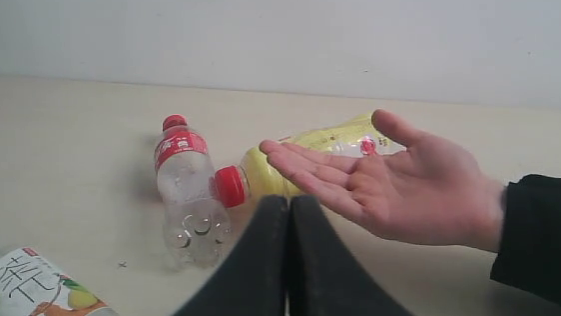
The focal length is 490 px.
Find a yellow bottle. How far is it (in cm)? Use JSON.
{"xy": [253, 179], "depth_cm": 50.7}
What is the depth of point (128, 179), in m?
0.60
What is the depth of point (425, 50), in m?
0.67
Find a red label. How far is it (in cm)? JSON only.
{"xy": [180, 141], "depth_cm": 54.1}
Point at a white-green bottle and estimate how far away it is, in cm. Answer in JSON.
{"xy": [26, 306], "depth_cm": 35.4}
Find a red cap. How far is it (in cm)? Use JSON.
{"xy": [231, 188], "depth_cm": 49.9}
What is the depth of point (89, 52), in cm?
85.2
